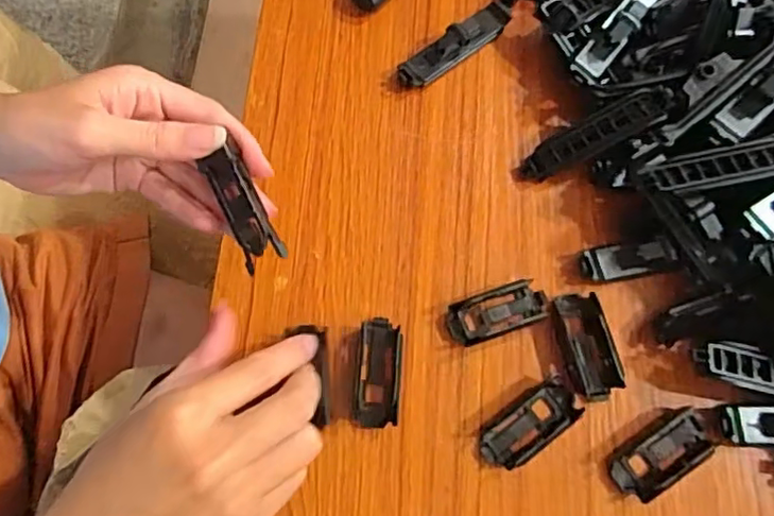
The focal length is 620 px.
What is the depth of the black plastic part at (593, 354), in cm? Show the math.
Edge pixels: (568, 293), (604, 399)
Physical size ~ 5.4 cm
Size in the image = sqrt((604 - 568)**2 + (399 - 293)**2) = 112 px
Depth = focal length * physical size / size in the image = 620 * 5.4 / 112 = 29.9 cm
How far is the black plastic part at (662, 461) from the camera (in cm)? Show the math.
Edge pixels: (612, 484), (710, 413)
Physical size ~ 5.6 cm
Size in the image = sqrt((710 - 612)**2 + (484 - 413)**2) = 121 px
Depth = focal length * physical size / size in the image = 620 * 5.6 / 121 = 28.7 cm
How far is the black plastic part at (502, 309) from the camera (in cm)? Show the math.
Edge pixels: (446, 330), (546, 296)
Physical size ~ 5.2 cm
Size in the image = sqrt((546 - 446)**2 + (330 - 296)**2) = 106 px
Depth = focal length * physical size / size in the image = 620 * 5.2 / 106 = 30.4 cm
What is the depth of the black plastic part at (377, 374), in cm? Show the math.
Edge pixels: (379, 317), (374, 429)
Physical size ~ 5.4 cm
Size in the image = sqrt((379 - 374)**2 + (429 - 317)**2) = 112 px
Depth = focal length * physical size / size in the image = 620 * 5.4 / 112 = 29.9 cm
